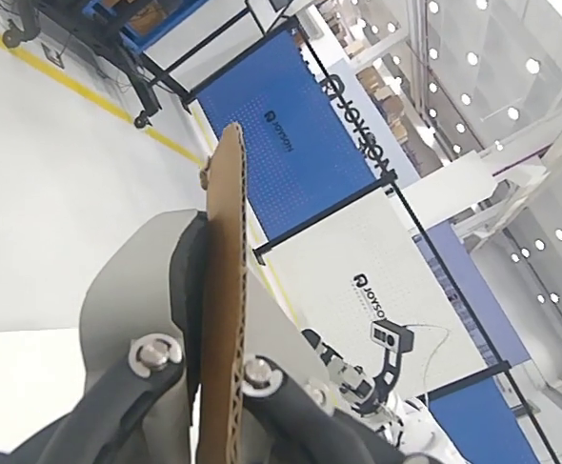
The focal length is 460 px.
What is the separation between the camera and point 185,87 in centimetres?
390.3

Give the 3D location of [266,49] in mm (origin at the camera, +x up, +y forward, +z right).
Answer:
(1471, 3742, -121)

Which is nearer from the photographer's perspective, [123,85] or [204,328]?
[204,328]

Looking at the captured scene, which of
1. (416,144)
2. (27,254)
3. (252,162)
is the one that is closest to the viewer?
(27,254)

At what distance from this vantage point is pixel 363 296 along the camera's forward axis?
327.7cm

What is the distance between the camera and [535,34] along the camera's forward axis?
205.40 inches

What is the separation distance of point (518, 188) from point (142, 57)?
5.248 metres

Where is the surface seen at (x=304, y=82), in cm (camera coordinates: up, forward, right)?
(114.2, 359.6, 17.3)

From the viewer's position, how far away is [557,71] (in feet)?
17.552

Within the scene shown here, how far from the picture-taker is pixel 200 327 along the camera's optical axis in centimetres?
11.2

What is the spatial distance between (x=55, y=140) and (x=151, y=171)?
0.792 meters

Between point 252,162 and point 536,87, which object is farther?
point 536,87

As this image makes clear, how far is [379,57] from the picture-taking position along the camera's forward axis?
5.914m

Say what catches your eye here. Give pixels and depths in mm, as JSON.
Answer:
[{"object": "cardboard sheet", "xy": [222, 274], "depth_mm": 112}]

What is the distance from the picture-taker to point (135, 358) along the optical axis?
84 millimetres

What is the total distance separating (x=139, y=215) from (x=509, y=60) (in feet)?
17.383

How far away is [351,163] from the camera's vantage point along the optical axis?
340.6cm

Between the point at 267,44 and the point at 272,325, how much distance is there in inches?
154.69
